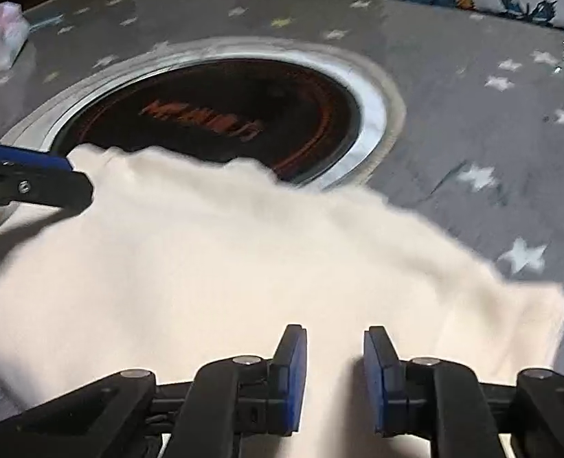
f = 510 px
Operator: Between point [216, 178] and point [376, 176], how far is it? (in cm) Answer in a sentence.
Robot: They're about 9.4 centimeters apart.
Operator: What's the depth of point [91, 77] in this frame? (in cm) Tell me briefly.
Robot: 45.6 centimeters.
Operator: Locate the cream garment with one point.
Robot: [224, 261]
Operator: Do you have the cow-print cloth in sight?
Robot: nope
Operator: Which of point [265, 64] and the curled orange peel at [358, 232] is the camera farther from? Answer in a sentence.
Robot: This photo doesn't show any curled orange peel.
